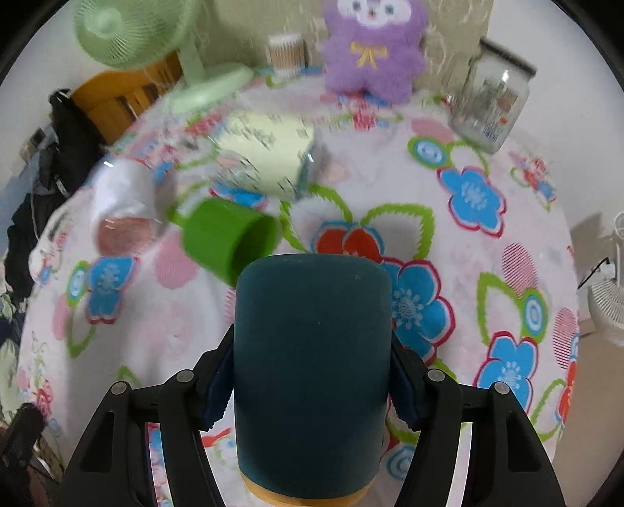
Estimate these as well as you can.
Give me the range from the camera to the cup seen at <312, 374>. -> ~7.7 cm
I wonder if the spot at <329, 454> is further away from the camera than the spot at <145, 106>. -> no
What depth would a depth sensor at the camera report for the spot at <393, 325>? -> ~15.1 cm
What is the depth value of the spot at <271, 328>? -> ~8.3 cm
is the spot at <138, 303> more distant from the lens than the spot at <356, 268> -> yes
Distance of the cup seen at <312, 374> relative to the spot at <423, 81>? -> ~43.3 cm
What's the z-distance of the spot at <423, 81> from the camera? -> ~27.1 cm
